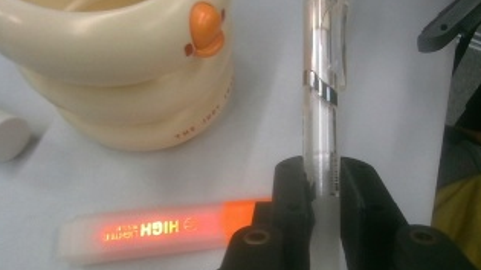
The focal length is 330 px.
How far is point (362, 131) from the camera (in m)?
0.226
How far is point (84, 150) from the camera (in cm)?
19.3
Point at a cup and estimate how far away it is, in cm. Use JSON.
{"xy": [112, 66], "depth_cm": 12.2}
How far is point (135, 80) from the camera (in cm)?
13.2
